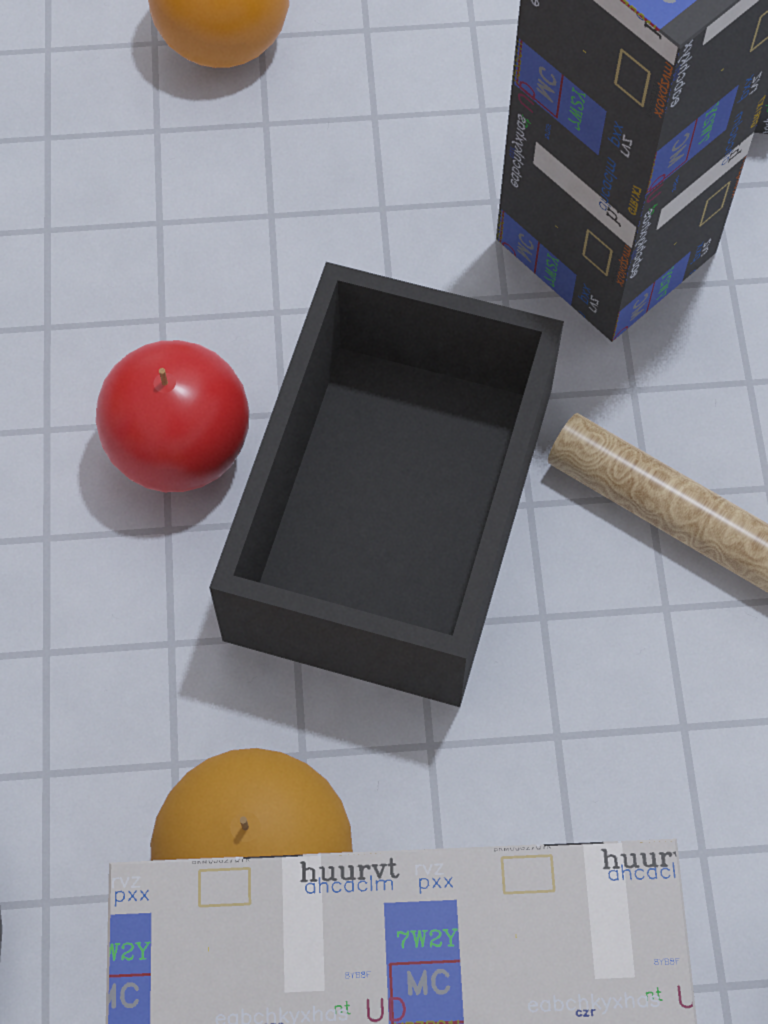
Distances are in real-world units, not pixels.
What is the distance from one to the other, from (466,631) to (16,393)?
0.245 m

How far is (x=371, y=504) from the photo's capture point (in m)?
0.764

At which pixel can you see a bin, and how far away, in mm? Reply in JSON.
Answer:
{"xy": [387, 483], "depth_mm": 768}

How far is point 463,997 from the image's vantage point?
0.488m

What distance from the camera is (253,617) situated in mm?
703

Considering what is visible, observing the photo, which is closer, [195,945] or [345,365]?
[195,945]

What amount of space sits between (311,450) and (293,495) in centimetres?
2.3

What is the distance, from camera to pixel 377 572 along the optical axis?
75.1cm

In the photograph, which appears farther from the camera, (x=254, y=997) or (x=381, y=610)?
(x=381, y=610)

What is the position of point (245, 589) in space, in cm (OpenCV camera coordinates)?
(-5.4, 3.0, 68.5)

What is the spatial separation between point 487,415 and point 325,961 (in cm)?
34.0

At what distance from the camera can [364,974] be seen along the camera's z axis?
0.490m

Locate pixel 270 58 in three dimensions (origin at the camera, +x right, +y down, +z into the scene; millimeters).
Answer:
(-55, -221, 864)

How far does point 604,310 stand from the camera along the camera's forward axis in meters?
0.784

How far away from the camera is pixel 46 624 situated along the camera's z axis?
0.745 meters

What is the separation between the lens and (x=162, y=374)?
71.5 cm

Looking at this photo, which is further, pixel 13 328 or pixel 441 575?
pixel 13 328

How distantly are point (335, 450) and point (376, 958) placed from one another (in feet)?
1.052
